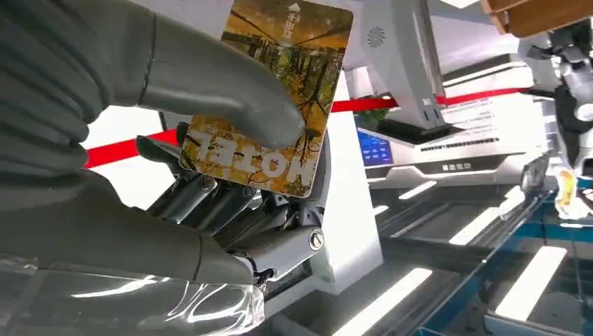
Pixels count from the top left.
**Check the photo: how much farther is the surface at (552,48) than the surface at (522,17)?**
1.27 m.

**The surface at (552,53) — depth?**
1.50 m.

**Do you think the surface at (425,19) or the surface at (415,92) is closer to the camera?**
The surface at (415,92).

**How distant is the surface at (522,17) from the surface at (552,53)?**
1.75 m.

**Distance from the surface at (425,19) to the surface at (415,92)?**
0.73 m.

